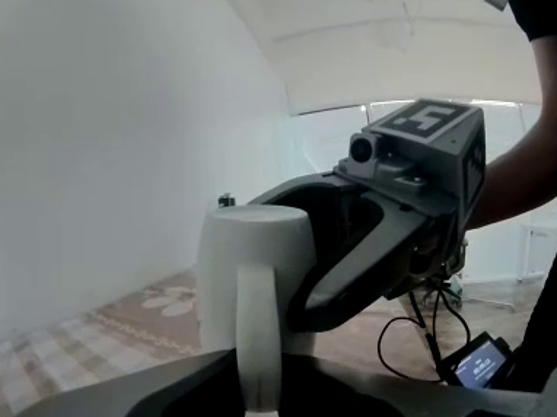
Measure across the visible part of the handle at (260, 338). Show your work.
Actual size ≈ 1.8 cm
Opposite edges: (236, 338), (280, 338)
Apparent size = 280 − 236 = 44 px
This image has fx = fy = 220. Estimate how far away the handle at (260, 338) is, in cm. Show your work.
Distance = focal length × actual size / apparent size = 220 × 1.8 / 44 = 9.0 cm
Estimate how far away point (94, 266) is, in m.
0.432
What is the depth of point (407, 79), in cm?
220.6
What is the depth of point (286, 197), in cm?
16.5
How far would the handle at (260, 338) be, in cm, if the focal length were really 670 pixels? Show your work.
Distance = focal length × actual size / apparent size = 670 × 1.8 / 44 = 27.4 cm
